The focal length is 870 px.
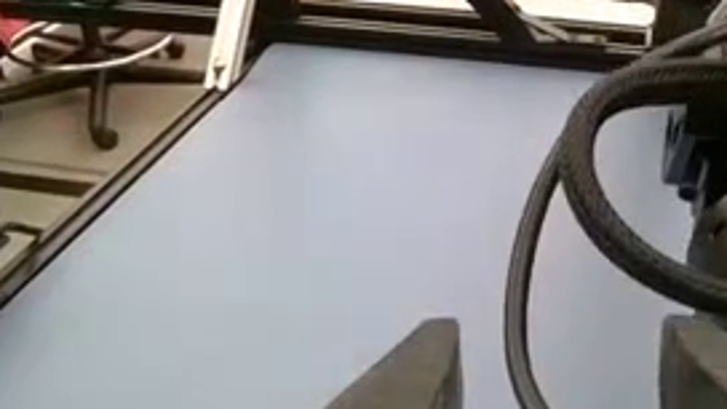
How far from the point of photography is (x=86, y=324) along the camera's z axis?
473mm

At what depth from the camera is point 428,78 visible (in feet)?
2.405

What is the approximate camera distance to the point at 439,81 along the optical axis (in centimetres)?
72.7

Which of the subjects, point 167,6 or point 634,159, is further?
point 167,6

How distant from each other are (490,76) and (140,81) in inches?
98.03

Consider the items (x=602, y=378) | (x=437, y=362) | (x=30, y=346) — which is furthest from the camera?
(x=30, y=346)

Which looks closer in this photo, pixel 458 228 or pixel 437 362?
pixel 437 362

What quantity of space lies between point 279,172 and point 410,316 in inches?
7.33

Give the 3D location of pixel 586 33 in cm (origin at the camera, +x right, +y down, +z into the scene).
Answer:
(20.6, -15.7, 78.0)

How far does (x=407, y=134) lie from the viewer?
646 mm

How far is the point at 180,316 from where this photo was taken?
1.555 feet

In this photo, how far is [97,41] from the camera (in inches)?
118.64

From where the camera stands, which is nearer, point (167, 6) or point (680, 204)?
point (680, 204)

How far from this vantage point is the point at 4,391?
0.433m

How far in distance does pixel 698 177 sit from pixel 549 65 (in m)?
0.515

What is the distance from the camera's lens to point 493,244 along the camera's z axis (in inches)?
20.21

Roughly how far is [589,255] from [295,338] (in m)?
0.177

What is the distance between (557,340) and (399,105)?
0.989 ft

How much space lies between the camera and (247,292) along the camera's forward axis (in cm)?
48.9

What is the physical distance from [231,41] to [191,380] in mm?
402

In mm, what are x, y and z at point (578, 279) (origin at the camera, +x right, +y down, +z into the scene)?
(122, 42, 478)

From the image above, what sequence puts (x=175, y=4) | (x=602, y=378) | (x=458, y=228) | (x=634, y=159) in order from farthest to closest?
(x=175, y=4), (x=634, y=159), (x=458, y=228), (x=602, y=378)

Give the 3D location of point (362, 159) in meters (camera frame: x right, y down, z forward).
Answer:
(0.002, -0.031, 0.616)
